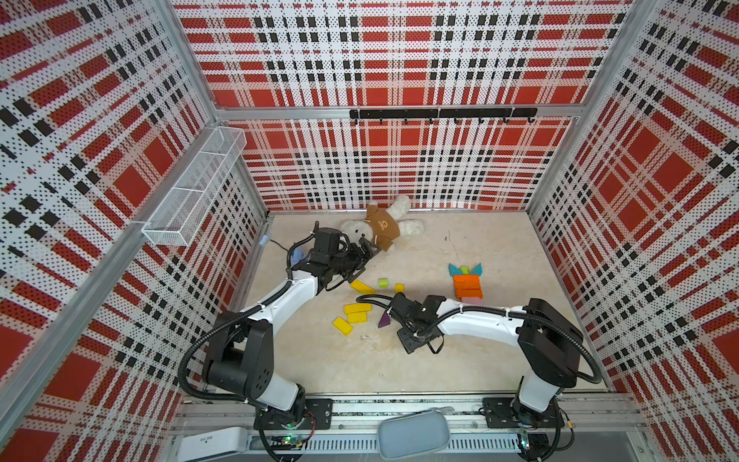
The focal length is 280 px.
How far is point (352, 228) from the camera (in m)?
1.064
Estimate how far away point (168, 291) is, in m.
0.732
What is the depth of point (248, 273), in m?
1.070
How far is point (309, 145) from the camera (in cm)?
103.1
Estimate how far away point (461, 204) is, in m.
1.277
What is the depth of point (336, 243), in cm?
71.2
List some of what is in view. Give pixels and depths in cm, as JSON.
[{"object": "teal triangle block", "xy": [453, 271], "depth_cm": 102.5}, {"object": "yellow short block", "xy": [353, 317], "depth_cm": 91.5}, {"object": "yellow small block", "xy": [343, 326], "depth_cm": 90.6}, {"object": "white wire mesh basket", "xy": [176, 222], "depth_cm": 69.3}]
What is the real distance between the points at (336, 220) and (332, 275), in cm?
54.8
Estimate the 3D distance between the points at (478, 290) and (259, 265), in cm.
80.6
